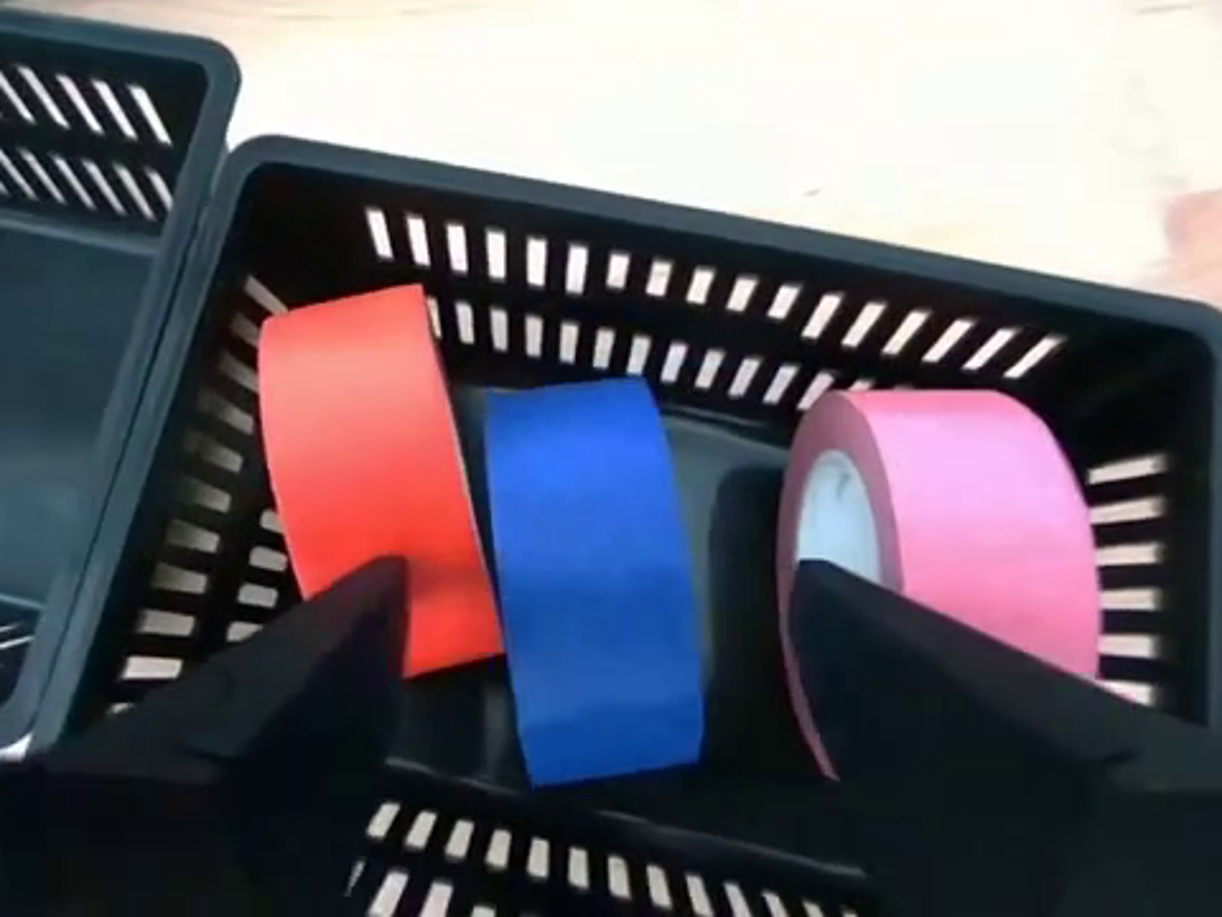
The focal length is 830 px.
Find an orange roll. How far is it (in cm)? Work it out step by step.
Pixel: (362, 449)
Opposite edges: (279, 509), (462, 467)
Size in the image = sqrt((462 - 279)**2 + (509 - 467)**2) = 188 px
Real size ~ 2.5 cm
Depth = focal length * real size / size in the image = 830 * 2.5 / 188 = 11.0 cm
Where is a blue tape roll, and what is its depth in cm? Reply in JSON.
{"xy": [599, 607], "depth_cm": 10.8}
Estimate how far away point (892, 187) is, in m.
0.185
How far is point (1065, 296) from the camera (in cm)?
12.1
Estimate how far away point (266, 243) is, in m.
0.137
